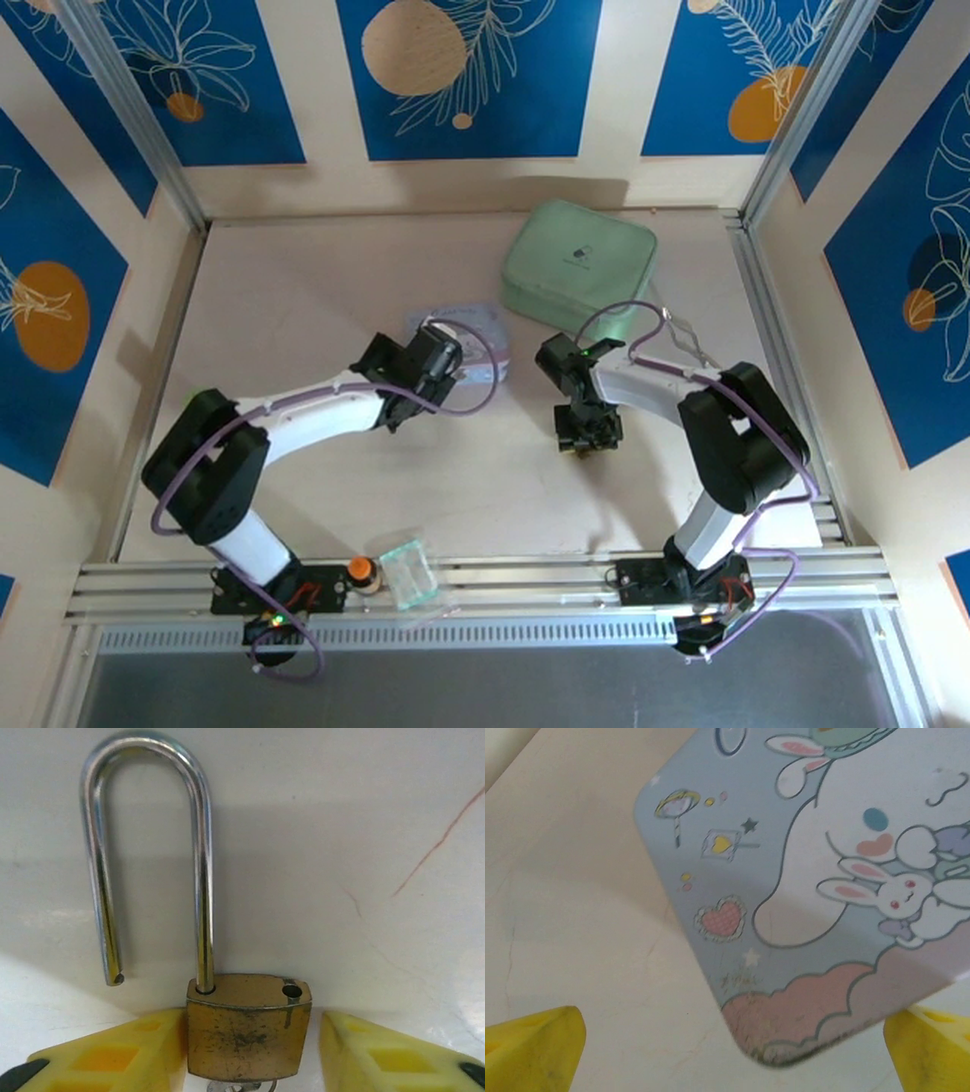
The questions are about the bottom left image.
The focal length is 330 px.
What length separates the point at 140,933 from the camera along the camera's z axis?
8.0 centimetres

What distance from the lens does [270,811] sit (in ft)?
0.221

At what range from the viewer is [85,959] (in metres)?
0.083

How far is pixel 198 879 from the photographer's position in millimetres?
72

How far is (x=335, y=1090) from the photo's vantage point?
80mm

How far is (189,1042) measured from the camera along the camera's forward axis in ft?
0.280

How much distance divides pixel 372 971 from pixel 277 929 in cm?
3.1

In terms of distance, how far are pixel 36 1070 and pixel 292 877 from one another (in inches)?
2.51

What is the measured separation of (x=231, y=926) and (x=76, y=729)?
5.0cm

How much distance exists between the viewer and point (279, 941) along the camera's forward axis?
0.273 ft

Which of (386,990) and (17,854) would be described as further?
(386,990)

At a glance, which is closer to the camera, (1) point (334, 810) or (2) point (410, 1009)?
(1) point (334, 810)

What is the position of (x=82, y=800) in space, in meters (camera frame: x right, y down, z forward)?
(-0.031, -0.021, 0.064)

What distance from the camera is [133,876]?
0.238 feet

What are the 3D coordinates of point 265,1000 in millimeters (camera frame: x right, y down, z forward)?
(6, 22, 81)

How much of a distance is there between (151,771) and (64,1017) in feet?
0.233

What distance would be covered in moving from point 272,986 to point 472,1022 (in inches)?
2.76

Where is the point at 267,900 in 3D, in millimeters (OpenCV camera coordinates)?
(6, -2, 77)

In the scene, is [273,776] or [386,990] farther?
[386,990]

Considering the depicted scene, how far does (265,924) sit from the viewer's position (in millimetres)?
80
